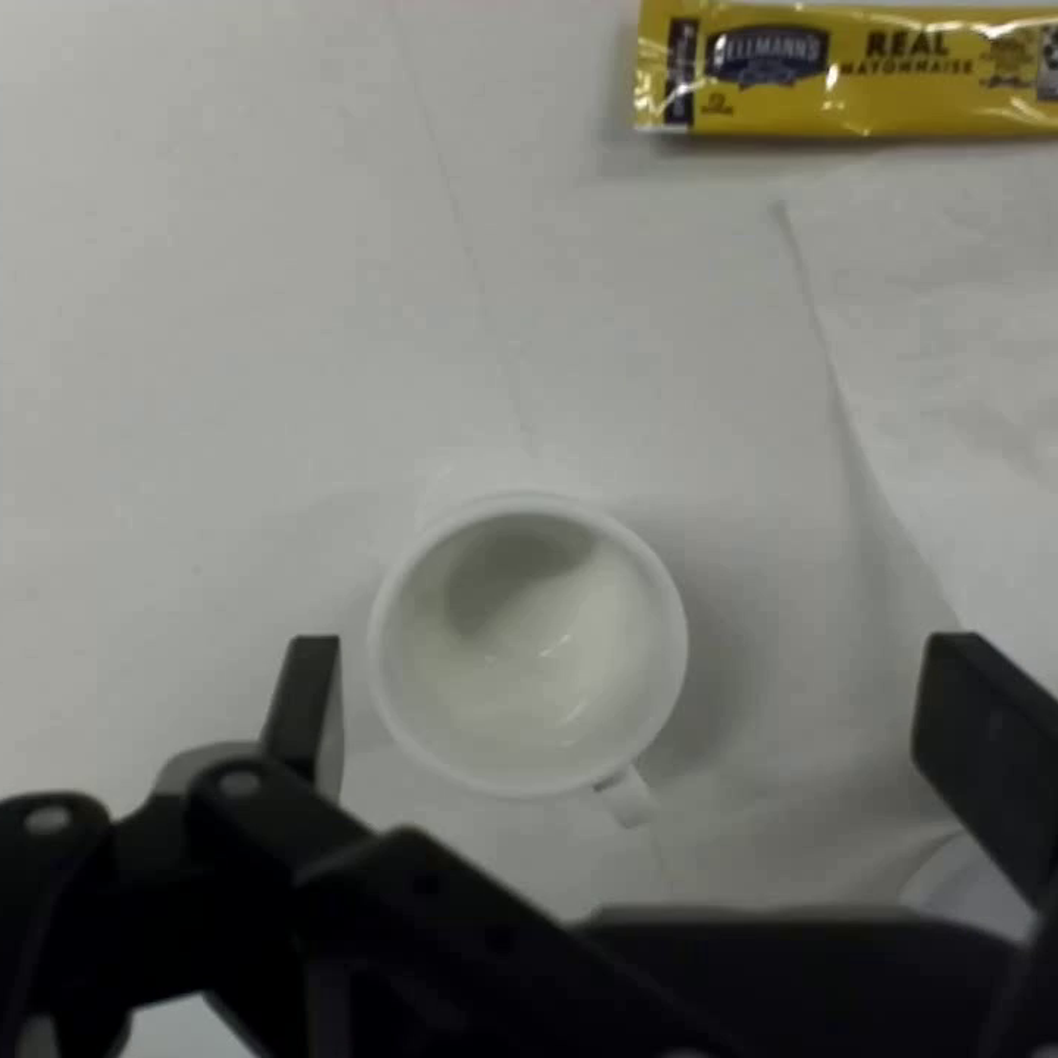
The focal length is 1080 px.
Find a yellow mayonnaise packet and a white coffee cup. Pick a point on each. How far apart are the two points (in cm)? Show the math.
Yellow mayonnaise packet: pixel (750, 68), depth ≈ 22.5 cm
White coffee cup: pixel (526, 629), depth ≈ 26.0 cm
Difference across the image ≈ 12.8 cm
Depth difference = 26.0 − 22.5 = 3.5 cm
Total distance = √(difference across the image² + depth difference²) = √(12.8² + 3.5²) = 13.3 cm
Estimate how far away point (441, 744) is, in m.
0.255
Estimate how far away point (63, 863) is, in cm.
10.0
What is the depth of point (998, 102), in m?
0.226
